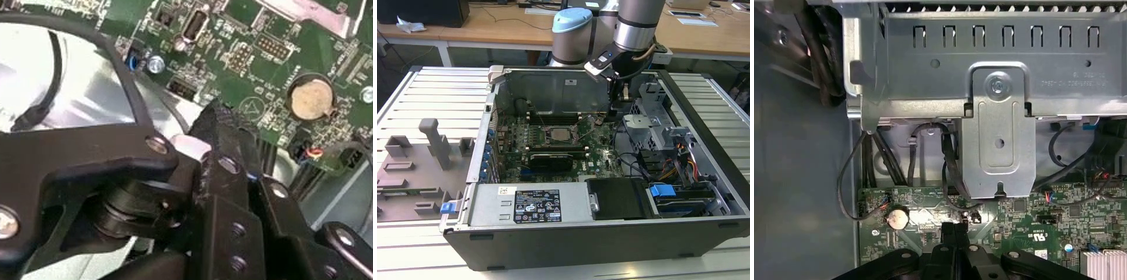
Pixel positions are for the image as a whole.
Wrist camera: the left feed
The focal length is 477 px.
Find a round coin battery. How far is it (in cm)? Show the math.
Position in the image: (311, 96)
Opposite edges: (287, 106), (333, 87)
Size in the image = sqrt((333 - 287)**2 + (106 - 87)**2) = 50 px
Physical size ~ 2.2 cm
Distance = focal length * physical size / size in the image = 477 * 2.2 / 50 = 21.0 cm
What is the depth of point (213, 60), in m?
0.217
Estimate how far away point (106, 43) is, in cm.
19.8
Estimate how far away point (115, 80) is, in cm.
23.6
